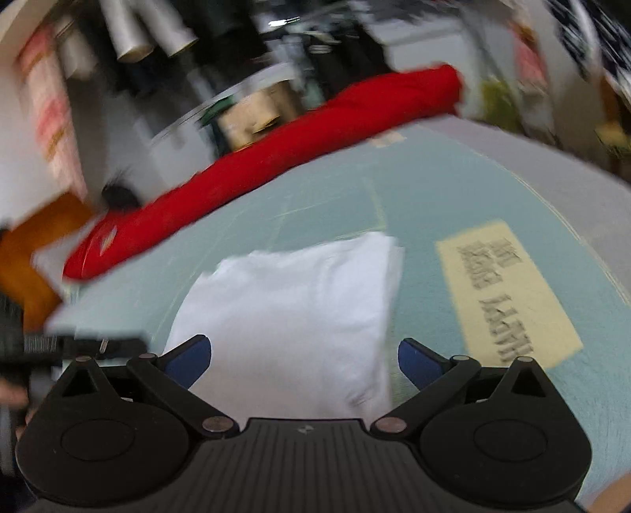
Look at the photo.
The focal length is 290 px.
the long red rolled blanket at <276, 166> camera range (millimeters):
771
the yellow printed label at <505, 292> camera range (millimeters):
177
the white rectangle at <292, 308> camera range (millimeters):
257
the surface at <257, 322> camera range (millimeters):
261
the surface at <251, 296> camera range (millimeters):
297
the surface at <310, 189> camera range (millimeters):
555
